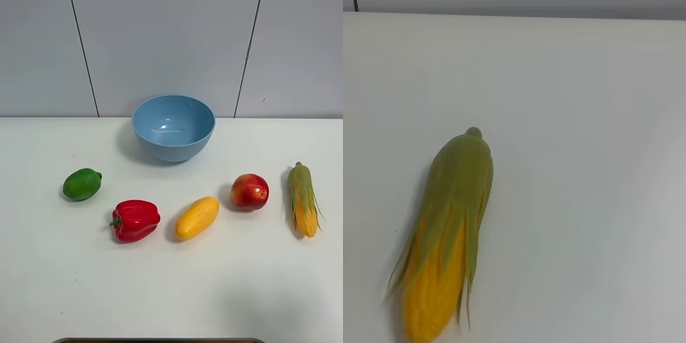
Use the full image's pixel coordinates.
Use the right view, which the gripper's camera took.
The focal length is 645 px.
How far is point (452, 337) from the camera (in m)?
0.44
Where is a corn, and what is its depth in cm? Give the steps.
Location: (445, 237)
Edges: (411, 232), (478, 243)
Apparent size = √((478 - 411)² + (243 - 232)²) = 68 px
Real size ≈ 4.9 cm
Distance from the camera = focal length × real size / apparent size = 645 × 4.9 / 68 = 46.5 cm
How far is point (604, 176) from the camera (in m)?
0.55
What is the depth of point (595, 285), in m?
0.47
